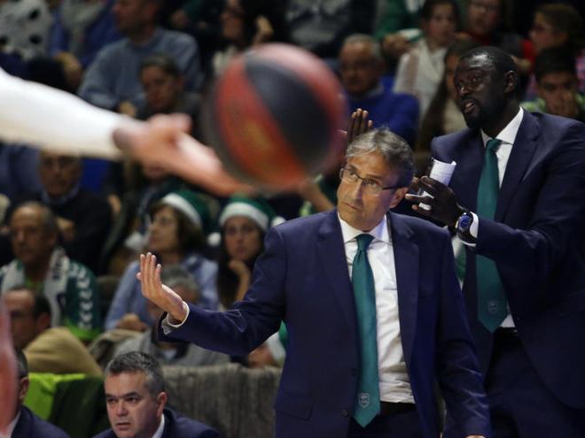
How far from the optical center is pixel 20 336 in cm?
1571

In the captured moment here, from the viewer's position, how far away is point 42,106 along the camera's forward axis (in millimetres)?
5788

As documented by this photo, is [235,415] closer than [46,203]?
Yes

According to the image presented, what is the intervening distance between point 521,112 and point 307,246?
1264 millimetres

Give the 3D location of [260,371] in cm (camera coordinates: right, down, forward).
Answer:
(-16, 75, 1410)

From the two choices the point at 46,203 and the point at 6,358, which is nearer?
the point at 6,358

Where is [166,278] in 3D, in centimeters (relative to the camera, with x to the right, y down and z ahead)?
(-70, 33, 1585)

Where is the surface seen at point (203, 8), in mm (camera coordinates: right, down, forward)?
(-731, -1731, 23495)

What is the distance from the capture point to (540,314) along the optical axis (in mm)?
10677

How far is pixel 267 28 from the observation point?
21176mm

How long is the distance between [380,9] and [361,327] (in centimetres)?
1243

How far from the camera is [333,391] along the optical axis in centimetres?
985

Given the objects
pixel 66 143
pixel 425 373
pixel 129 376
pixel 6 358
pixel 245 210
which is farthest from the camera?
pixel 245 210

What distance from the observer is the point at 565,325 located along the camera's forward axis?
10.7 metres

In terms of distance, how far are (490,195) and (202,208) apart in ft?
23.6

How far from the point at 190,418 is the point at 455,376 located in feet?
13.7

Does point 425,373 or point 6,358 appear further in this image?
point 425,373

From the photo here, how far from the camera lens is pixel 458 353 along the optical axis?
10.1 m

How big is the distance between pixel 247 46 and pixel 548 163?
10704mm

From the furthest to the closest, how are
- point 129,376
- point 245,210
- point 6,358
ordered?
point 245,210
point 129,376
point 6,358

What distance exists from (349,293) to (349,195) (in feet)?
1.15

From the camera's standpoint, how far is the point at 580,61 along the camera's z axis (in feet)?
61.8

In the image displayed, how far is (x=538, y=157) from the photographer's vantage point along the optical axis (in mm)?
10709
